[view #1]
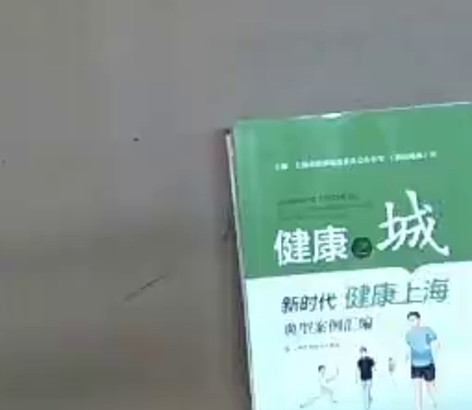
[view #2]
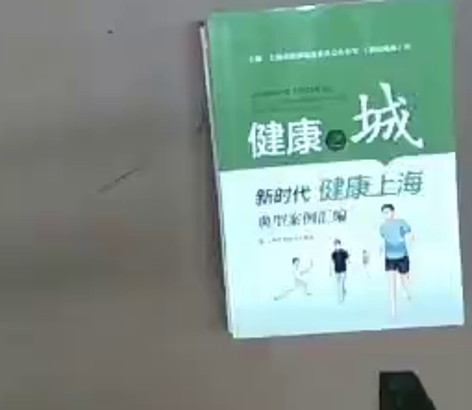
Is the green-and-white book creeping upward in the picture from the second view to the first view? No
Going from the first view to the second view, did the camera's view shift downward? Yes
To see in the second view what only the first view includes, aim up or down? Up
